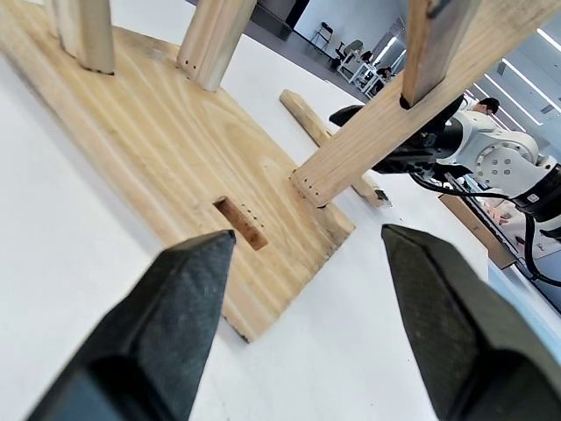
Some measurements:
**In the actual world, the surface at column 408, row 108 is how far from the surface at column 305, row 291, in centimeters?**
15.4 cm.

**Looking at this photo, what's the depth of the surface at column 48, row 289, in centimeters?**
10.5 cm.

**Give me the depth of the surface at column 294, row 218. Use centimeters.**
21.3 cm.

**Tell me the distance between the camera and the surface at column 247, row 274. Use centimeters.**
14.7 cm.

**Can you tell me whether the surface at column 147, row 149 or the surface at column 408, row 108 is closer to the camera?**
The surface at column 147, row 149.

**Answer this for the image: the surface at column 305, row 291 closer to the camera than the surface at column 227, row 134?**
Yes.

